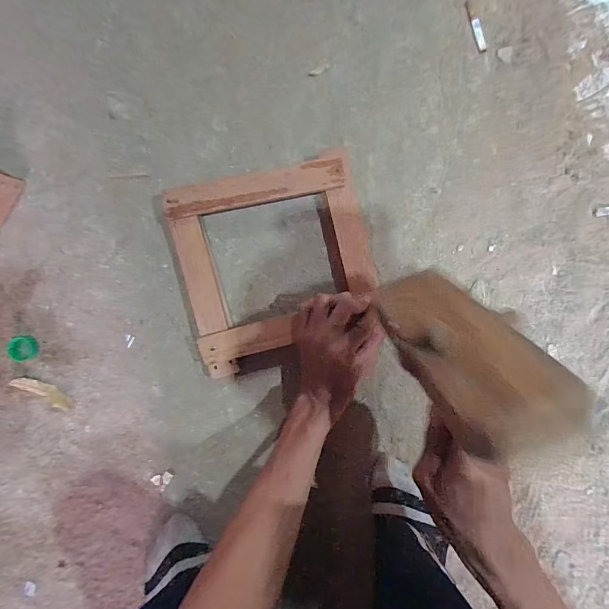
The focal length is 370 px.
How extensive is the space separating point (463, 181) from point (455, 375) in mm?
318

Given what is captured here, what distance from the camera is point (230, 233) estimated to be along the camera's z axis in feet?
1.535

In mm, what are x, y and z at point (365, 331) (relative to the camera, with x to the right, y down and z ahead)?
(67, 29, 410)

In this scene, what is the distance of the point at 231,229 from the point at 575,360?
0.469 meters

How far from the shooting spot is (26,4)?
475 mm

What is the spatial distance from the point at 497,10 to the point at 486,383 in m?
0.495

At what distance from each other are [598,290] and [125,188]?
621 mm

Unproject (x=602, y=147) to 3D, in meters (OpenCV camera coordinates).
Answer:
(0.386, -0.204, 0.484)

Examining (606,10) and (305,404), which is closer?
(305,404)

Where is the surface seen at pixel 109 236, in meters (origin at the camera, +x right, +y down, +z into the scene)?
(-0.246, -0.085, 0.472)

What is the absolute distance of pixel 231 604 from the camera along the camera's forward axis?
0.950 ft

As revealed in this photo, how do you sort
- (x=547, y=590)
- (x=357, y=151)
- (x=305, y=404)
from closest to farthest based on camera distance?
(x=547, y=590) < (x=305, y=404) < (x=357, y=151)

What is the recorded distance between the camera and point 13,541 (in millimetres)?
483

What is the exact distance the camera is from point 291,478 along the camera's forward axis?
0.354 meters

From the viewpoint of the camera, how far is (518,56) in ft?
1.542

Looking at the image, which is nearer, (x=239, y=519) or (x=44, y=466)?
(x=239, y=519)

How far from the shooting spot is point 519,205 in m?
0.472

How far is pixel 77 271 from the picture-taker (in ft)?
1.560

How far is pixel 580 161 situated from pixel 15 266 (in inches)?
28.76

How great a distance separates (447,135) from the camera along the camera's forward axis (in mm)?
456

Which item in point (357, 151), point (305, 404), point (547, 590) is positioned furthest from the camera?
point (357, 151)

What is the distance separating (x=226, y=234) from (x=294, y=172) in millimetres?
114

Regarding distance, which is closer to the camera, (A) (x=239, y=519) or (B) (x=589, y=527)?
(A) (x=239, y=519)
